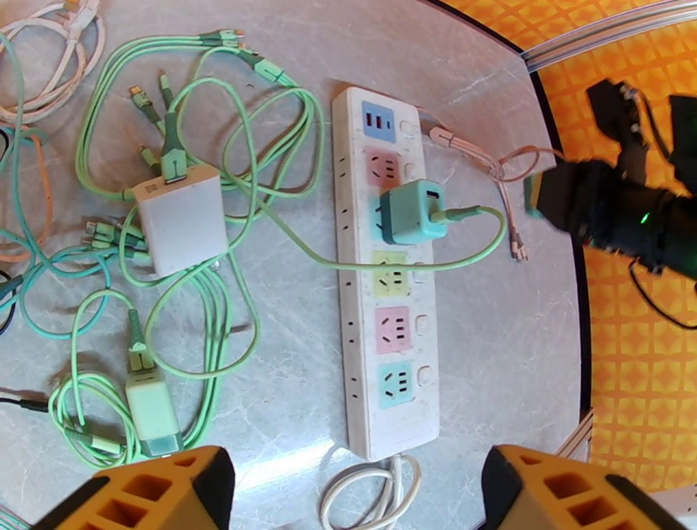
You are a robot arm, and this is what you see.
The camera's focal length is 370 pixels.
Operator: If the true camera distance of the white adapter near (182, 216) were mistakenly recorded as the distance of the power strip near (388, 308), would the recorded value for the power strip near (388, 308) be too low or too high?
Robot: too low
Operator: Adding atmospheric haze in post, where far objects fade toward gray, which of the white adapter near (182, 216) or the power strip near (388, 308) would keep more of its original color?
Robot: the white adapter
Operator: If a flashlight at the white adapter near (182, 216) were aimed straight at the power strip near (388, 308), which way across the photo would its beam point, left or right?
Robot: right
Operator: If you scanned the image starting at its left edge, which would you reach last, the white adapter near (182, 216) or the power strip near (388, 308)?
Robot: the power strip
